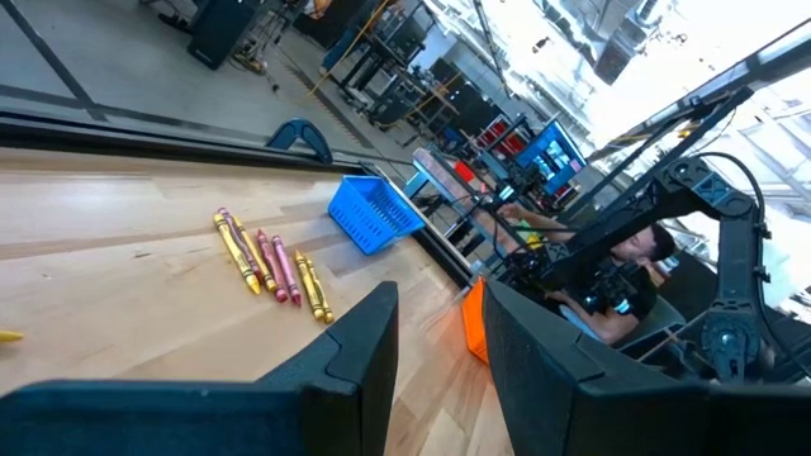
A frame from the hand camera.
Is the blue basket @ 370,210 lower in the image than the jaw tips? No.
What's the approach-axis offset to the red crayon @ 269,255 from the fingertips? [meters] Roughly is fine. 0.27 m more.
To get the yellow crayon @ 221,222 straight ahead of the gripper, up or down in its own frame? Move the gripper down.
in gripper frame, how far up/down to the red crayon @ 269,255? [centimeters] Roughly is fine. The TCP, moving up or down in the gripper's own frame to center on the red crayon @ 269,255, needs to go 10 cm down.
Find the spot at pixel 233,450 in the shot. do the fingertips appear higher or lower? In the shot, the fingertips appear higher than the spot at pixel 233,450.
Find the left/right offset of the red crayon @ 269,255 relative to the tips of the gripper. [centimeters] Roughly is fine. Just about 15 cm to the left.
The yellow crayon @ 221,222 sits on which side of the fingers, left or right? The yellow crayon @ 221,222? left.
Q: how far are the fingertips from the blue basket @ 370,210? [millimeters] 444 mm in a straight line.
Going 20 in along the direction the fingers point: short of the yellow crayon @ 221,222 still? No
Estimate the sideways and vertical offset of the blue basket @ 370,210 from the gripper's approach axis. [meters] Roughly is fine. The gripper should go 0.06 m to the left and 0.11 m down.
